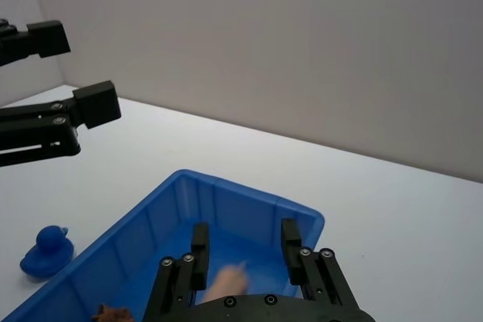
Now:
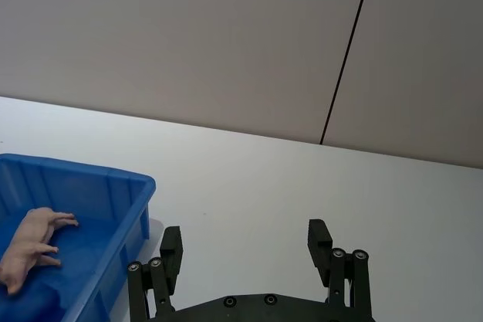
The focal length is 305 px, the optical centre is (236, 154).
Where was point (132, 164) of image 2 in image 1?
[284, 187]
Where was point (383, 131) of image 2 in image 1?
out of view
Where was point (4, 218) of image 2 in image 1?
[176, 226]
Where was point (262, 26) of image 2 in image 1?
[450, 47]
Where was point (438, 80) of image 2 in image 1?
out of view
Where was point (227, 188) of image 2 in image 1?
[390, 231]
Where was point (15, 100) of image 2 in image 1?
[180, 113]
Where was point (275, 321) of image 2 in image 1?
on the gripper
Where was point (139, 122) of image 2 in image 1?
[287, 142]
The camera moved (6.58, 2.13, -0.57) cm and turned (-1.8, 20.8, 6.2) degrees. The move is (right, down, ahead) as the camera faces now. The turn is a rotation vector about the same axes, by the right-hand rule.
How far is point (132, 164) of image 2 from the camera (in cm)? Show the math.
In image 1: (284, 187)
Lens distortion: small
Corrected for the turn = (284, 187) rotated by (1.8, -20.8, -6.2) degrees = (175, 178)
Disparity in x = 175 - 132 = 43 px
Pixels from centre = 175 - 236 = -61 px
Depth = (focal length × move right - pixels from centre × move ahead) / disparity = (305 × 6.58 - (-61) × (-0.57)) / 43 = (2006.9 - 34.77) / 43 = 1972.13 / 43 = 45.9 cm
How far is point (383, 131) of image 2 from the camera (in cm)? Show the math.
In image 1: out of view, so can't triangulate
Depth by eye ≈ 53.0 cm
